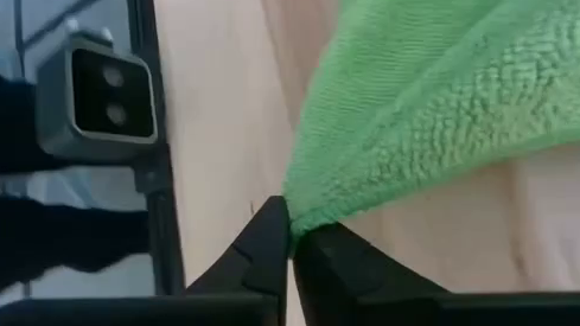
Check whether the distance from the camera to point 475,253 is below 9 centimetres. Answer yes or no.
no
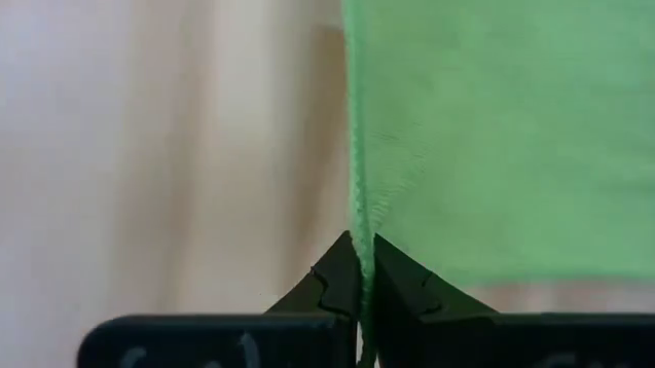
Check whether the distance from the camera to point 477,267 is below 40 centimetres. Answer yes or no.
yes
